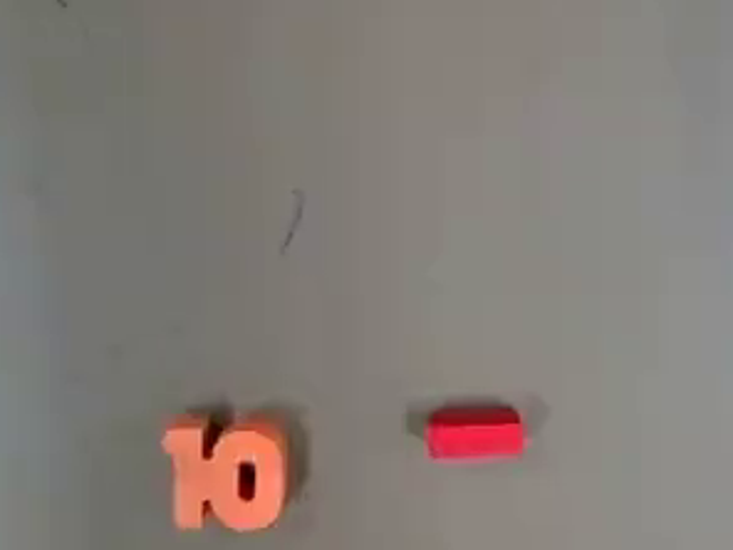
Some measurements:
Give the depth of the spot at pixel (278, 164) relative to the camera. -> Approx. 0.31 metres
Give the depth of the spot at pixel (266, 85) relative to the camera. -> Approx. 0.30 metres
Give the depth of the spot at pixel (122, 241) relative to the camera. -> Approx. 0.32 metres
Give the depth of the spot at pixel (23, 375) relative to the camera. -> Approx. 0.33 metres
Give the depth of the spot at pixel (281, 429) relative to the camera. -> Approx. 0.33 metres
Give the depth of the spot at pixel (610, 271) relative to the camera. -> Approx. 0.31 metres
